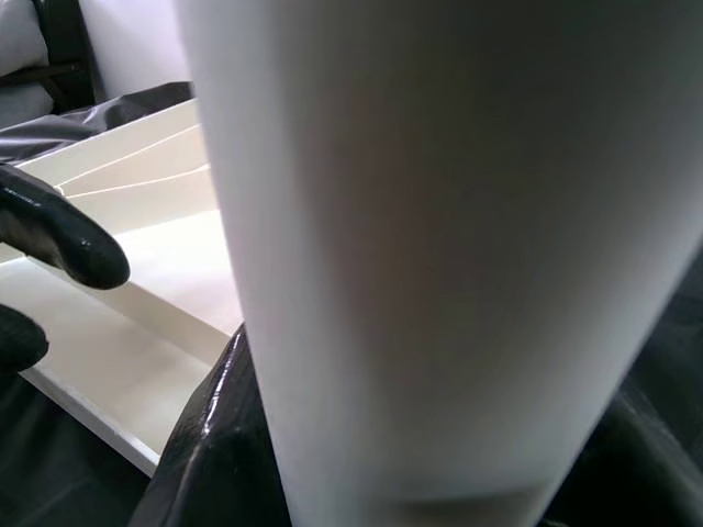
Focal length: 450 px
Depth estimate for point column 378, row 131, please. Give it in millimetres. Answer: Approximately 42 mm.
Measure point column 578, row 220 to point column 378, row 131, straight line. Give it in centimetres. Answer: Approximately 2.2 cm.
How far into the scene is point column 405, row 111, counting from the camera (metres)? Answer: Approximately 0.041 m.
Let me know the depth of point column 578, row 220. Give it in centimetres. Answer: Approximately 4.5 cm.
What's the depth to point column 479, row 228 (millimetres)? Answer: Approximately 44 mm.
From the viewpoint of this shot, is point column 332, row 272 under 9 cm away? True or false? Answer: True.
